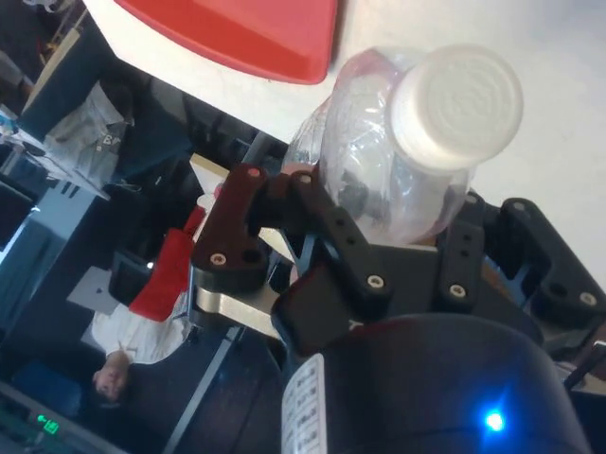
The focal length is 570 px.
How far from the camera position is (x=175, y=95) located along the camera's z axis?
7.105 ft

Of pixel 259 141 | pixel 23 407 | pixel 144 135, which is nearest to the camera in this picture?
pixel 259 141

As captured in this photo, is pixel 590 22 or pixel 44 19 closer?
pixel 590 22

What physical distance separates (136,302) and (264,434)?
2809 mm

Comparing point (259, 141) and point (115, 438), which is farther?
point (115, 438)

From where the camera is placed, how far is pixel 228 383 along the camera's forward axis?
4.881 m

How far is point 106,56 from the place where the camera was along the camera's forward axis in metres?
1.990

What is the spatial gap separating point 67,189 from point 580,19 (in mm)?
4760

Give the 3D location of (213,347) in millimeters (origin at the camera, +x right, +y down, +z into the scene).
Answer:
(-771, 936, 4881)

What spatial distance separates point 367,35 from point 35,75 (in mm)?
2152

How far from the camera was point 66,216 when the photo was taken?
4.646 meters

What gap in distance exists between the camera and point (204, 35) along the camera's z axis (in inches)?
19.82

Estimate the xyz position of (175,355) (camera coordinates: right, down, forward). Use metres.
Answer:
(-1.079, 0.989, 4.834)

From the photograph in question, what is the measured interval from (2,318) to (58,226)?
832 mm

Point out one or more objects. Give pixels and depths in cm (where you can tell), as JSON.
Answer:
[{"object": "white shirt", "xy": [128, 326], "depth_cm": 314.1}, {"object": "cap", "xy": [457, 95]}]

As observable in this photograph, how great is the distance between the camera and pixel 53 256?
461.8 cm

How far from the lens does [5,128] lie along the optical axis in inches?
81.29

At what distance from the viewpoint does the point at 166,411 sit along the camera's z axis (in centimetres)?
481.6
